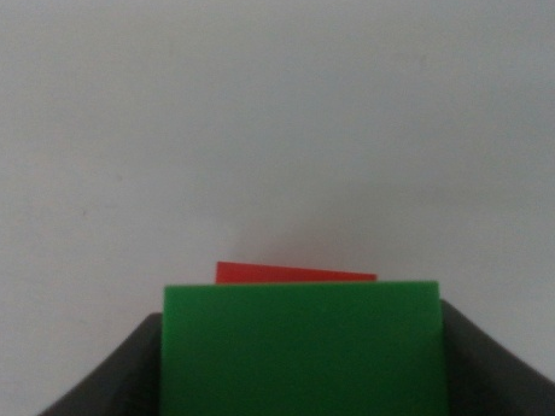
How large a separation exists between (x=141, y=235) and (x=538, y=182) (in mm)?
167

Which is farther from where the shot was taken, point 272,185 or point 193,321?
point 272,185

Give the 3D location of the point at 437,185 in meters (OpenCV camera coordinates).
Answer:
(0.068, -0.010, 0.230)

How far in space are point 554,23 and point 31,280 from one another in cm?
25.5

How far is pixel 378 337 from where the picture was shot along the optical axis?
0.330 ft

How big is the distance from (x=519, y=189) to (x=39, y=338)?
0.202 metres

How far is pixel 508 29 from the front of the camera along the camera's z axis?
25.2 centimetres

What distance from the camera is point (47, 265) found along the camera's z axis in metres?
0.217

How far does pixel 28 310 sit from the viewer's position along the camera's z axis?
0.212 meters

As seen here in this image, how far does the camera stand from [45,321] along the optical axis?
0.693ft

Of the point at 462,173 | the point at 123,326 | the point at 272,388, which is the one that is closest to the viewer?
the point at 272,388

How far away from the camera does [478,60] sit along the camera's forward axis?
24.7cm

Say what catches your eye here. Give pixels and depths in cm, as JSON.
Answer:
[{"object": "red cube", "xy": [294, 274], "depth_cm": 21.3}, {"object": "green cube", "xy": [301, 353], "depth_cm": 9.9}]

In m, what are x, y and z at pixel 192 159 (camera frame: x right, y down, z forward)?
(-0.036, -0.020, 0.231)

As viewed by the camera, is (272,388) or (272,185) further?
(272,185)

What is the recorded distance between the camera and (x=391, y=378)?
0.099m

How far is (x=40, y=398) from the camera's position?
0.203 m

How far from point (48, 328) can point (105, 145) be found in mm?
77
